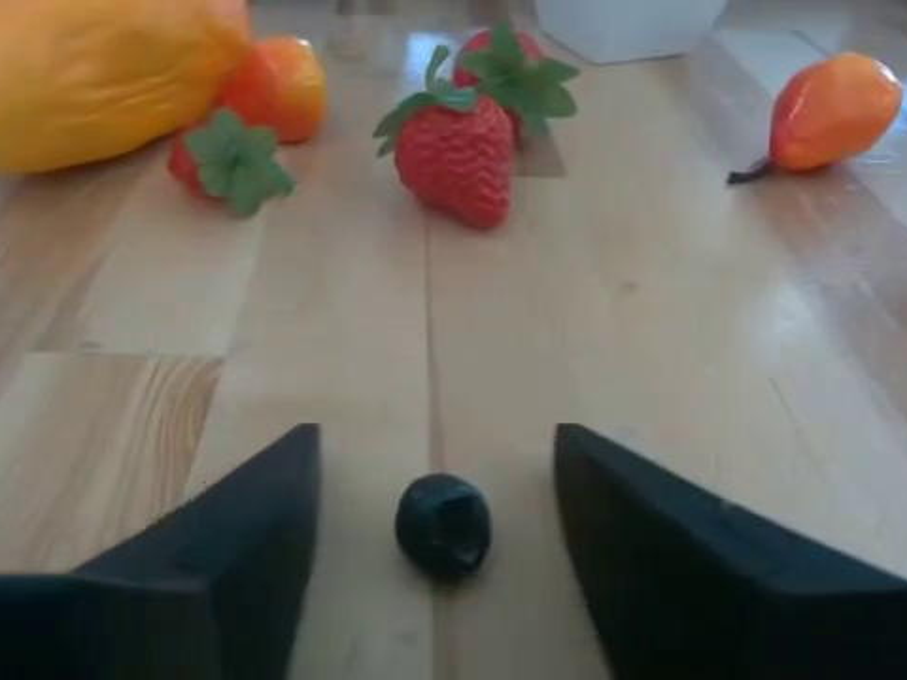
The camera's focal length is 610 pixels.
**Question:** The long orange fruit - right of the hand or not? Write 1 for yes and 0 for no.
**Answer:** 0

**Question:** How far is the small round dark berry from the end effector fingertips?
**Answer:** 0.6 inches.

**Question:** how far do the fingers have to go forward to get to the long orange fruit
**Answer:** About 3.1 inches, forward only.

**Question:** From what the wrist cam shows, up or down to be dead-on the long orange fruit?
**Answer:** I'd say up.

